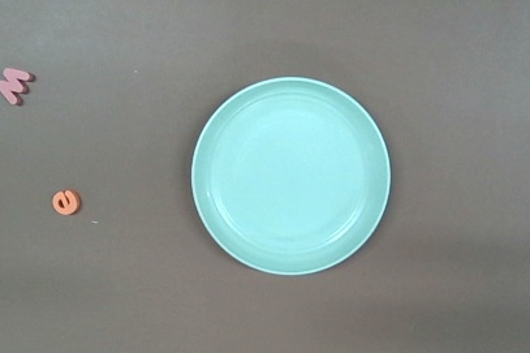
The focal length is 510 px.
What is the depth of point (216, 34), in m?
0.50
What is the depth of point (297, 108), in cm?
50.5
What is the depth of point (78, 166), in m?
0.53
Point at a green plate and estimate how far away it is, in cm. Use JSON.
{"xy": [291, 173], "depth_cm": 52.2}
